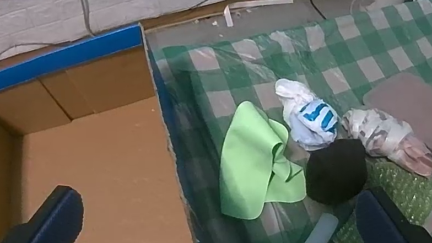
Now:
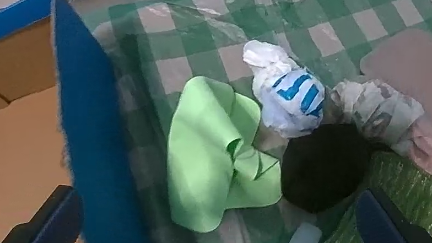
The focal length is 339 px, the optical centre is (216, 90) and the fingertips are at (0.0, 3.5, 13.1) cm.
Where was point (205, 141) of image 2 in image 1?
[252, 148]
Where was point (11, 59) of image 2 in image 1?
[84, 82]
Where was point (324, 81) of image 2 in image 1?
[336, 110]
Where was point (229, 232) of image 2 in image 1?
[268, 219]
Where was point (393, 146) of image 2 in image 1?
[390, 155]
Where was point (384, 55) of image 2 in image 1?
[382, 92]
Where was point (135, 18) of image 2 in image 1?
[187, 58]
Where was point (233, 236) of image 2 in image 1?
[271, 222]
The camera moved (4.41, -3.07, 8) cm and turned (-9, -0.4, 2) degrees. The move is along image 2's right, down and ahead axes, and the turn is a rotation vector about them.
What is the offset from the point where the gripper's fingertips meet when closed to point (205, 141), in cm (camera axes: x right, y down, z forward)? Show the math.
Same point in image 1: (252, 148)
Lens distortion: small
Without the rotation = (252, 148) rotated by (9, 0.4, -2) degrees = (255, 93)
Shift in x = 255 - 205 = 50 px
Pixels from centre = 255 - 216 = 39 px
Depth = (focal length * move right - pixels from centre * move ahead) / shift = (339 * 4.41 - 39 * 8) / 50 = (1494.99 - 312) / 50 = 1182.99 / 50 = 23.7 cm
Right of the camera = (x - centre x) * depth / focal length = (205 - 216) * 23.7 / 339 = -0.8 cm
Down from the camera = (y - centre y) * depth / focal length = (141 - 90) * 23.7 / 339 = 3.6 cm
Offset = (right, down, depth) - fingertips = (-0.8, 3.6, 23.7) - (0.0, 3.5, 13.1) = (-0.8, 0.1, 10.6) cm
Between the fingers? no
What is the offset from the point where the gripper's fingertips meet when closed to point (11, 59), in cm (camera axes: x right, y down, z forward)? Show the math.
Same point in image 1: (84, 82)
Lens distortion: too large to triangulate
Depth by eye: about 26.3 cm
Right of the camera: about -18.5 cm
Down from the camera: about -2.8 cm
Offset = (right, down, depth) - fingertips = (-18.5, -2.8, 26.3) - (0.0, 3.5, 13.1) = (-18.5, -6.3, 13.2) cm
Between the fingers? no
